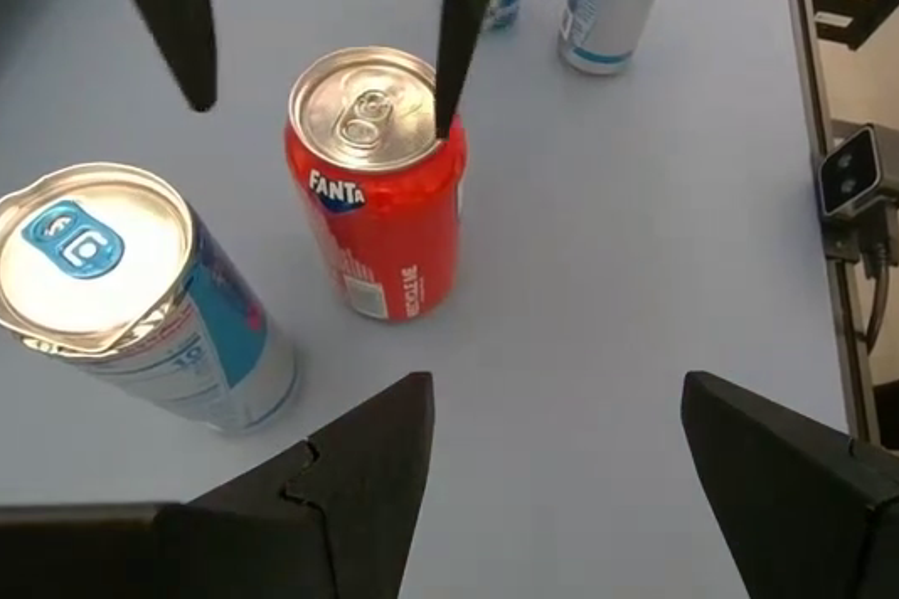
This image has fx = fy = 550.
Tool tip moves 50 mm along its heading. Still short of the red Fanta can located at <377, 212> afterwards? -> yep
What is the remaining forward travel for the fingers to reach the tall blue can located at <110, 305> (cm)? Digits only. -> 2.3
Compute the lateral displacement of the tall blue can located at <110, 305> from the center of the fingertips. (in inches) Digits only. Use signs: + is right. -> -4.1
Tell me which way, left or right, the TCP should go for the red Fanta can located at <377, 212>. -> left
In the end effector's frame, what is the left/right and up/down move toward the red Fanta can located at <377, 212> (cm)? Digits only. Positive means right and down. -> -5.3, -2.2
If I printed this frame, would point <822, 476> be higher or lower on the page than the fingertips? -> lower
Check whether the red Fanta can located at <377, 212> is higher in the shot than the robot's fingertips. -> yep
